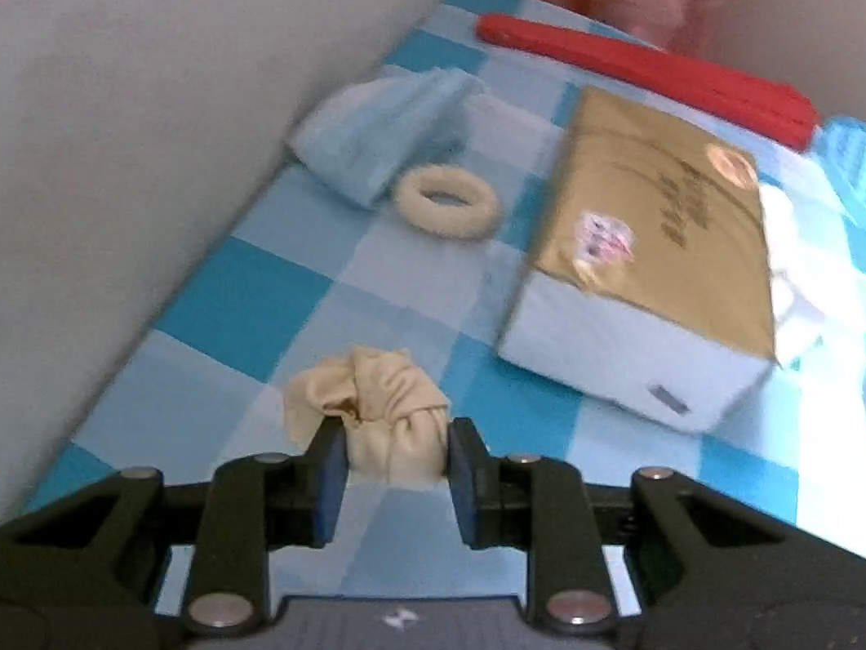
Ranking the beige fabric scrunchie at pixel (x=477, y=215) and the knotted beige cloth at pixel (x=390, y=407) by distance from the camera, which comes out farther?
the beige fabric scrunchie
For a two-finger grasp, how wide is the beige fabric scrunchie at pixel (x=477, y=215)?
5.0 centimeters
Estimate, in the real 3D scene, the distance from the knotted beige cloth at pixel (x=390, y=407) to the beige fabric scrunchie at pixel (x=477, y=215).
14.4 centimeters
